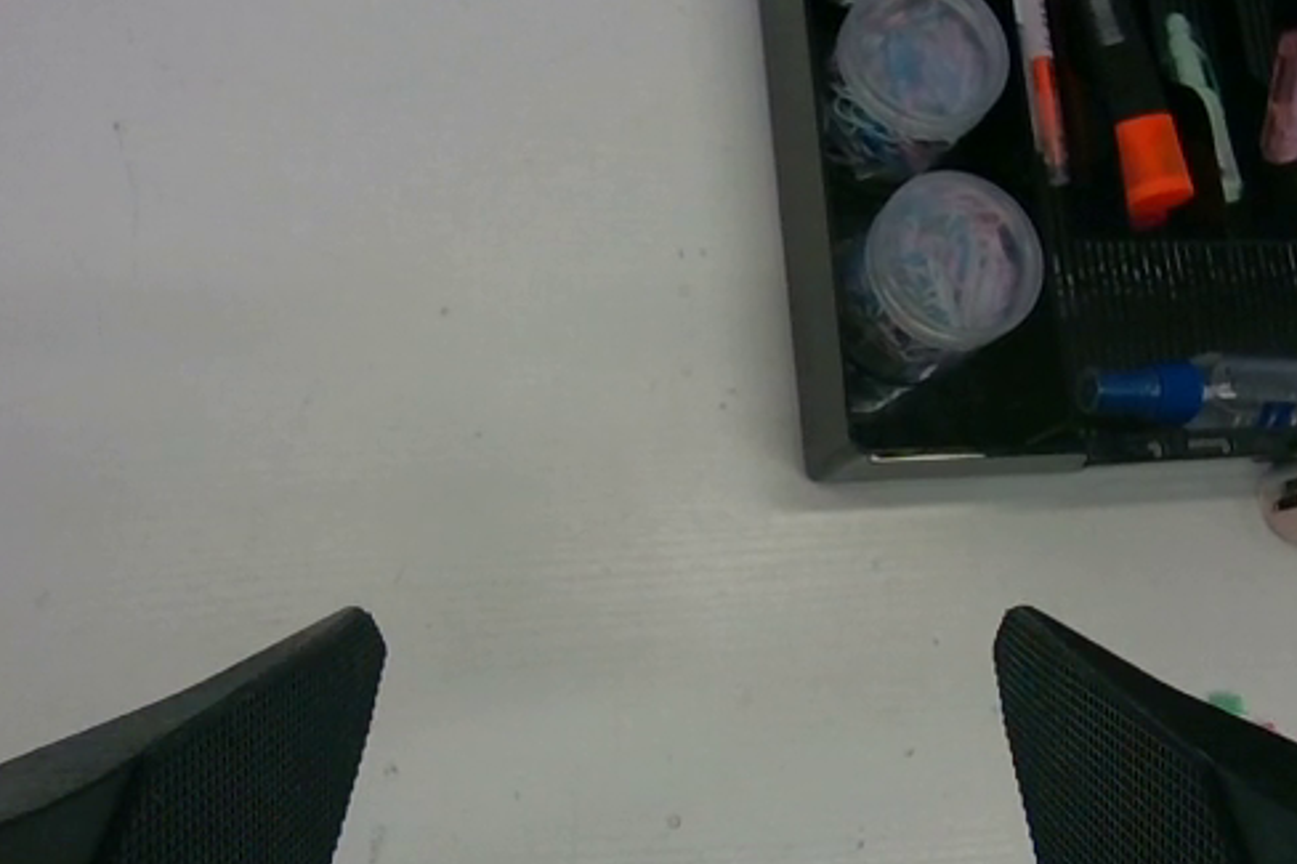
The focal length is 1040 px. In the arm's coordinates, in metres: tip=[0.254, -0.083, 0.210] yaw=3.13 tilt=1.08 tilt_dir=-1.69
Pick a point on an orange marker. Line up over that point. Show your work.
Orange marker: pixel (1061, 150)
Spot straight below the gripper: (580, 721)
Offset right in the image: about 0.181 m
Offset up in the image: about 0.221 m
Image right, in the arm's axes = (cos(yaw), sin(yaw)) = (cos(3.13), sin(3.13)) = (-1.000, 0.012)
Image up, in the arm's axes = (-sin(yaw), cos(yaw)) = (-0.012, -1.000)
Move = offset right * image right + offset up * image up = 0.181 * (-1.000, 0.012) + 0.221 * (-0.012, -1.000) = (-0.184, -0.219) m
Target = tip + move = (0.254, -0.083) + (-0.184, -0.219) = (0.070, -0.302) m
Distance to move = sqrt((-0.184)^2 + (-0.219)^2) = 0.286 m
Lined up already (within 0.02 m)? 0.286 >= 0.02, so no
